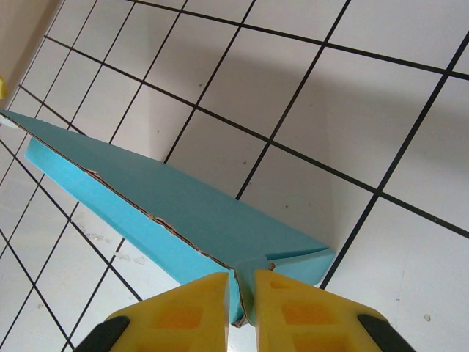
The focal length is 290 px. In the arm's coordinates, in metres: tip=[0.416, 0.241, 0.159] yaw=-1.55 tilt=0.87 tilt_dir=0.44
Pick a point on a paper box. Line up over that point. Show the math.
Paper box: at (196, 231)
Spot straight below the gripper: (240, 285)
Offset right in the picture ≈ -0.026 m
Offset up in the picture ≈ 0.021 m
Picture right, in the arm's axes = (cos(yaw), sin(yaw)) = (cos(-1.55), sin(-1.55)) = (0.021, -1.000)
Picture up, in the arm's axes = (-sin(yaw), cos(yaw)) = (1.000, 0.021)
Move = offset right · picture right + offset up · picture up = -0.026 · (0.021, -1.000) + 0.021 · (1.000, 0.021) = (0.020, 0.026) m
Goal = tip + move = (0.416, 0.241) + (0.020, 0.026) = (0.436, 0.267) m
Length of the move = √(0.020² + 0.026²) = 0.033 m
Lined up before the move (within 0.02 m)? 0.033 ≥ 0.02, so no
